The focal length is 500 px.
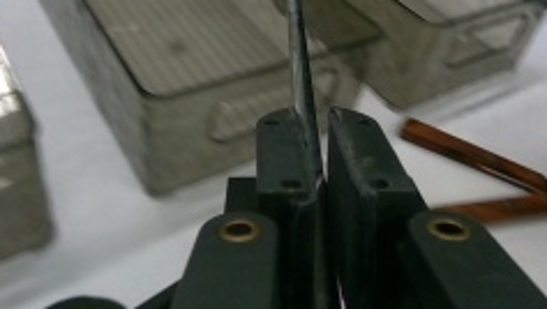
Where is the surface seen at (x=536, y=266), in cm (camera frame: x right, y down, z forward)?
(14.9, 6.3, 28.8)

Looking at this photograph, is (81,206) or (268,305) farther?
(81,206)

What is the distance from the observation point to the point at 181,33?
15.65 inches

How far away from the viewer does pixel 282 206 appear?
3.14 inches

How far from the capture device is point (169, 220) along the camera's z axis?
0.276 metres

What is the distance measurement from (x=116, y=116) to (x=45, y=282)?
0.096 metres

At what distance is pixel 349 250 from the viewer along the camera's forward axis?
79 mm

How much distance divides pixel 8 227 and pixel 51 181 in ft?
0.189

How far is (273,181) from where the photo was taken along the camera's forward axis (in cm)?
8.3

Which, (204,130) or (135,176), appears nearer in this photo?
(204,130)

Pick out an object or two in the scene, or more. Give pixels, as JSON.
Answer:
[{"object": "rod", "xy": [298, 58]}]

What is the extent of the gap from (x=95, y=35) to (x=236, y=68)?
122 mm

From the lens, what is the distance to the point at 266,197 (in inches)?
3.16

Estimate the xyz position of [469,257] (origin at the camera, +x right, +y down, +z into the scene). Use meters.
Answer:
(0.025, 0.013, 0.065)

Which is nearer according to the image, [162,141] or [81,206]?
[162,141]

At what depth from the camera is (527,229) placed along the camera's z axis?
1.007ft

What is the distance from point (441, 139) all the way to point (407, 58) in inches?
2.34

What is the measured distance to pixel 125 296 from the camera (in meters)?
0.243
